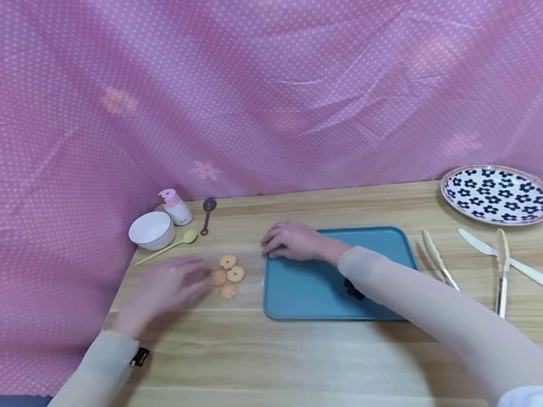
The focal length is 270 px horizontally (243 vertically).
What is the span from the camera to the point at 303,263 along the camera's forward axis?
1.958 feet

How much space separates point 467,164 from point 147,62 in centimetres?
74.6

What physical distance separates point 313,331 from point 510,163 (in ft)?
2.172

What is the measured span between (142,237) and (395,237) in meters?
0.603

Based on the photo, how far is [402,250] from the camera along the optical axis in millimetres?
574

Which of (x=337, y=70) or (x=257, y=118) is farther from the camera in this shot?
(x=257, y=118)

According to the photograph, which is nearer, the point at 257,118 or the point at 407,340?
the point at 407,340

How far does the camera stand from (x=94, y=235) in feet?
1.916

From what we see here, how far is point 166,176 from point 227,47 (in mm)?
407

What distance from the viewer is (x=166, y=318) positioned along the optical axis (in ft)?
1.864

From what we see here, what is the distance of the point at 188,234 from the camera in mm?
714

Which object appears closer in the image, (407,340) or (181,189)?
(407,340)

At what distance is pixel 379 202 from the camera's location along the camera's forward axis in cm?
69.7

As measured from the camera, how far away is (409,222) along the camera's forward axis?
0.630m

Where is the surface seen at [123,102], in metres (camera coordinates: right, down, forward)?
(-0.305, -0.230, 0.551)

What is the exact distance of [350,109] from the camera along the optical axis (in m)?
0.543

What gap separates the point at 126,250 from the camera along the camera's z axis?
0.685m

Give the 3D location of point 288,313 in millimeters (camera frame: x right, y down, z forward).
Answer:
(33, 238, 529)

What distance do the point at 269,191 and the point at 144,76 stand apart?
42.9 centimetres

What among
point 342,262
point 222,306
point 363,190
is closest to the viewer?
point 342,262

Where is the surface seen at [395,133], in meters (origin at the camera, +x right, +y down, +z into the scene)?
(0.270, -0.168, 0.601)

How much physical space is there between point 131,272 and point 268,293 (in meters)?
0.364

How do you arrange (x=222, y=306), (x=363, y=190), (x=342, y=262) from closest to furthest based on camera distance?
1. (x=342, y=262)
2. (x=222, y=306)
3. (x=363, y=190)
